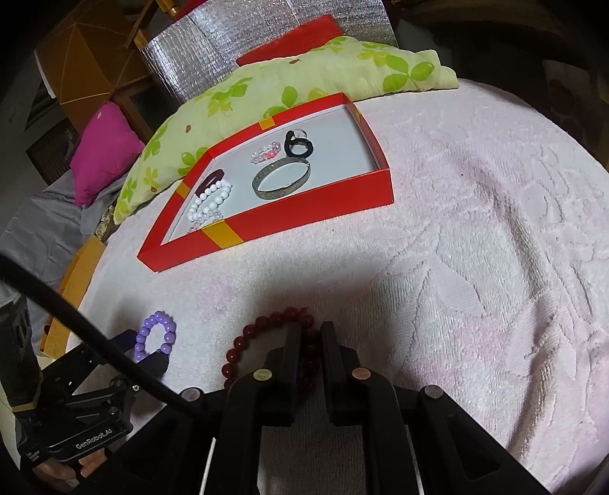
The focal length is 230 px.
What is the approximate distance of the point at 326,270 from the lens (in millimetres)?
146

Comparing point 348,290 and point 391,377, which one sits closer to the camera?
point 391,377

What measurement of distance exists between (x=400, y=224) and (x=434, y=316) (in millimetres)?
68

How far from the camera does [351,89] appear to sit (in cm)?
31.0

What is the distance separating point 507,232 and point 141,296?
1.156 ft

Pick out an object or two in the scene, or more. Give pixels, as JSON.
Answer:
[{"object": "dark red bead bracelet", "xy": [267, 328]}]

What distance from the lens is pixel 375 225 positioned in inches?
6.01

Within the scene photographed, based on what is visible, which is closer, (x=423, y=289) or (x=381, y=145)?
(x=423, y=289)

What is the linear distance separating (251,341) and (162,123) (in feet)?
3.771

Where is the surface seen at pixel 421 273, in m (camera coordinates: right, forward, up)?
(0.064, 0.121, -0.003)

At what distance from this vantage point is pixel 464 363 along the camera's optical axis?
86 millimetres

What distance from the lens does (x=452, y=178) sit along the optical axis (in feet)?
0.516

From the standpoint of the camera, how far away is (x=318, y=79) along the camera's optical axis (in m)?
0.306

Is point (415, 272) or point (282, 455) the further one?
point (415, 272)

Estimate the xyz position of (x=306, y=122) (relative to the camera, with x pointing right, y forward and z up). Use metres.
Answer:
(-0.002, 0.309, 0.224)

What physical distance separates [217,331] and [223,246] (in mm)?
79

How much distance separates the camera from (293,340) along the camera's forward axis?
0.102 m

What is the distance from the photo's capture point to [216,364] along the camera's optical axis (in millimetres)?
136
